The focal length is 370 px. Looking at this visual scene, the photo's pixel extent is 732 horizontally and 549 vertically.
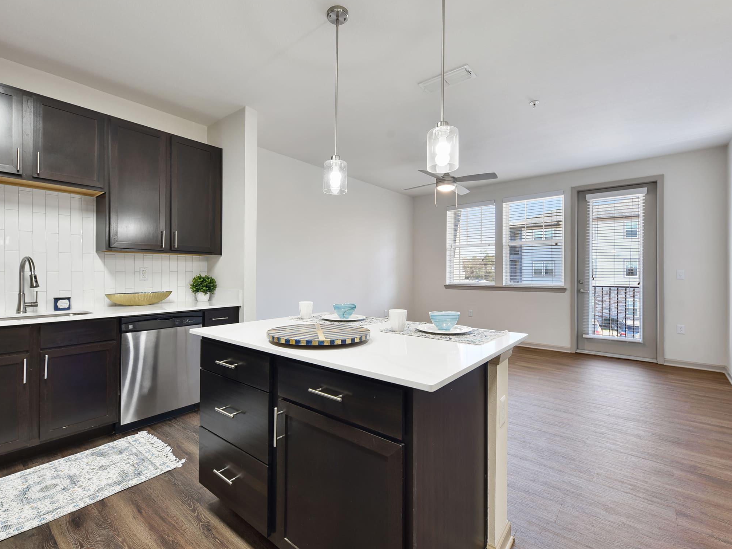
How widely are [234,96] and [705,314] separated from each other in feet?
18.8

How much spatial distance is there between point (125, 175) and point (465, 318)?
5411mm

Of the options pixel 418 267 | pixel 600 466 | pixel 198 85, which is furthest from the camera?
pixel 418 267

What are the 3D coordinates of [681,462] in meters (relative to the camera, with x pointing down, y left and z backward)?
(1.16, -1.94, -2.41)

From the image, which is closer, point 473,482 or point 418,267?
point 473,482

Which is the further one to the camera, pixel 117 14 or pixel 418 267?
pixel 418 267

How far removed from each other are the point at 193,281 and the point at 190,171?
101 cm

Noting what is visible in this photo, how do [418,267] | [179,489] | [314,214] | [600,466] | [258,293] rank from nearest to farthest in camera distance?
1. [179,489]
2. [600,466]
3. [258,293]
4. [314,214]
5. [418,267]

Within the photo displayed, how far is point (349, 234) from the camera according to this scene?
5.61 m

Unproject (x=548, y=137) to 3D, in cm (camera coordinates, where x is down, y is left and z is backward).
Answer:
(-149, -197, -409)

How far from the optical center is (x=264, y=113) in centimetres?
335

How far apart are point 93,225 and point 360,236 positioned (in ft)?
12.0

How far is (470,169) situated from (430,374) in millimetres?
4765

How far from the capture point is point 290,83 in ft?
9.29

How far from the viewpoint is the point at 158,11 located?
2009 millimetres

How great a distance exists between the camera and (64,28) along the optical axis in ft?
6.91

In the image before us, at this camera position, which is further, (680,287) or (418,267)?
(418,267)

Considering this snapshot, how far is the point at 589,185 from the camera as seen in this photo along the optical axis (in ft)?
17.5

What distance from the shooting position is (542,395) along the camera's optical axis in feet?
11.8

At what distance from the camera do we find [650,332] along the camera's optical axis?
5020 mm

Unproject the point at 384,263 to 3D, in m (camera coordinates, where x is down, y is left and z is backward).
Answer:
(-0.19, -0.30, -6.44)

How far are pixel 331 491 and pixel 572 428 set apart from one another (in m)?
2.38

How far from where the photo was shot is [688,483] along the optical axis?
7.12 feet
